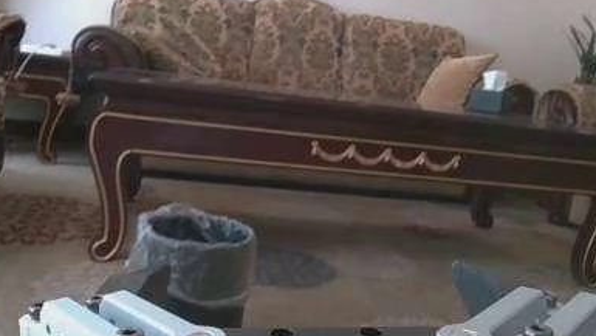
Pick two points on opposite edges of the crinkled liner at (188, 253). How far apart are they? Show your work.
True size ≈ 22.5 cm
Endpoints: (139, 239), (253, 272)
Size in pixels = sqrt((253 - 139)^2 + (272 - 239)^2) = 119 px
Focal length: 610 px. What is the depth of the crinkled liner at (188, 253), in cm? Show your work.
Depth = focal length * true size / size in pixels = 610 * 22.5 / 119 = 115.3 cm
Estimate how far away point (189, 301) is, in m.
1.087
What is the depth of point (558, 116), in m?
2.908
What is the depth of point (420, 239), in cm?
236.2
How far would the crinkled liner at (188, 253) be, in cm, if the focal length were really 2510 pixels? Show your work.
Depth = focal length * true size / size in pixels = 2510 * 22.5 / 119 = 474.6 cm
